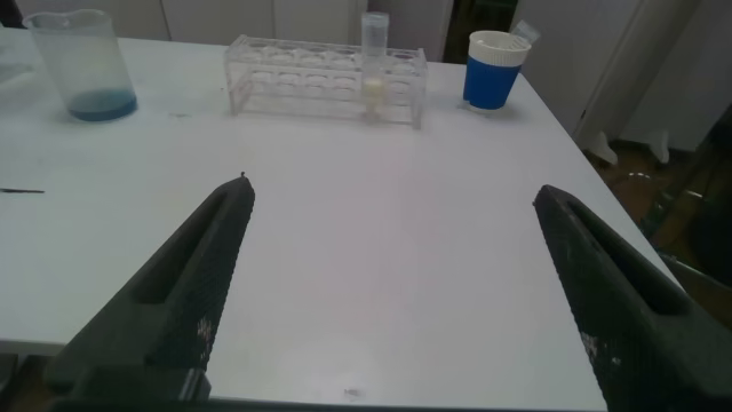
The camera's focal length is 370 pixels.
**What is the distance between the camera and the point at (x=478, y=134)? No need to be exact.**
47cm

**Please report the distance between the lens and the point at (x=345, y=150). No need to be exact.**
42cm

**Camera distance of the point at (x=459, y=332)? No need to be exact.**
26cm

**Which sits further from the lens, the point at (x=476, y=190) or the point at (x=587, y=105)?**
the point at (x=587, y=105)

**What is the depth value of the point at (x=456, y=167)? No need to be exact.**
41cm

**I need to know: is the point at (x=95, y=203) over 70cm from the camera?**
no

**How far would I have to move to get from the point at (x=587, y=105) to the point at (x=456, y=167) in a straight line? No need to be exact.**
140cm

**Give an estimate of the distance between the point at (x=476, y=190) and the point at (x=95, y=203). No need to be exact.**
36cm

